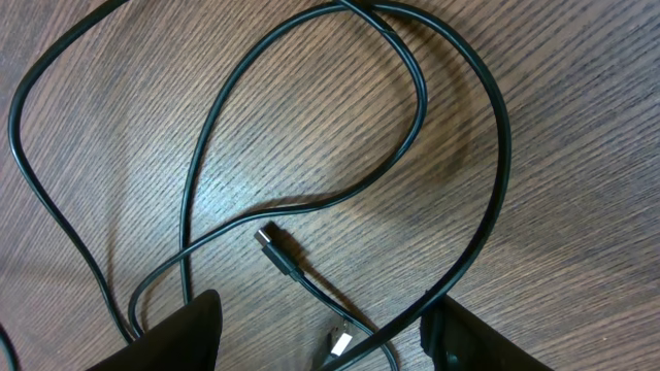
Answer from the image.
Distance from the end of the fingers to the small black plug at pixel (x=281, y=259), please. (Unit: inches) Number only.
2.1

